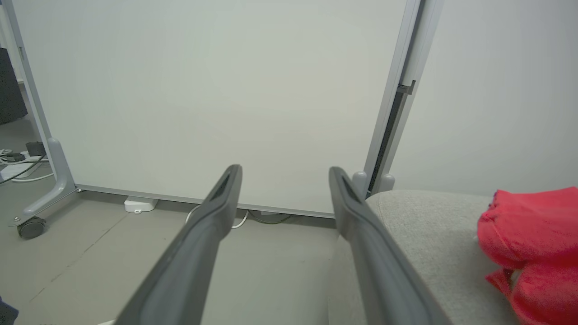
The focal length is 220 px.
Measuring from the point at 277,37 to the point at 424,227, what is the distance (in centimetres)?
47.7

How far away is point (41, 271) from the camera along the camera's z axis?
52.1cm

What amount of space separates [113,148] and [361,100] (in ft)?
2.402

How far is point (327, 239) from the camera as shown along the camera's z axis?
2.350 feet

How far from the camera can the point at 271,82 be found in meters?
0.548

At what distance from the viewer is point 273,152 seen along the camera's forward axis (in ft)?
2.072

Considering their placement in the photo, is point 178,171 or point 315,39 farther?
point 178,171

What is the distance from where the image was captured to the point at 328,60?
0.518 metres

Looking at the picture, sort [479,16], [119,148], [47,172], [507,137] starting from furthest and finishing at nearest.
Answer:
[47,172]
[119,148]
[507,137]
[479,16]

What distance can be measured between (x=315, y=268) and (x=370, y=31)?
24.19 inches

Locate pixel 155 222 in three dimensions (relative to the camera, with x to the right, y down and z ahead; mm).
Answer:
(-430, 199, 717)

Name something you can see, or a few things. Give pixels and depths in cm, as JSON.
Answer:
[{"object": "red garment", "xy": [529, 235], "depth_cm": 14.5}]

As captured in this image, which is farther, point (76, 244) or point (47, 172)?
point (47, 172)

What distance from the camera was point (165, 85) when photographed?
0.568 m

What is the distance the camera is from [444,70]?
1.660ft

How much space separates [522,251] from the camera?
0.143 m

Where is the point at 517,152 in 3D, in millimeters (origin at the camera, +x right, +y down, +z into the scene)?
(635, -25, 575)

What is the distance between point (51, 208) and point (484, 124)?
1.360 m
